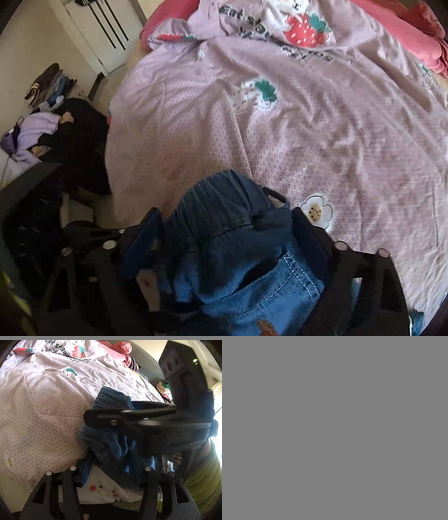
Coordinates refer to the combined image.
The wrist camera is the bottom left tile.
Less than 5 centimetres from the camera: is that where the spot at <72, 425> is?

no

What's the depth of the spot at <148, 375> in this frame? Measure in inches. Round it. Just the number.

61

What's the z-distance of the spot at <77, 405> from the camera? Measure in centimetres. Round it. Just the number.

12

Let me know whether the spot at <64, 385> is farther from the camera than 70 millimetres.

yes

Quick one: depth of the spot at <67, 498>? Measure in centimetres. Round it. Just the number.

4

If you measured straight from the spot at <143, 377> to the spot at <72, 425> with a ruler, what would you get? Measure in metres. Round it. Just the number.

1.92

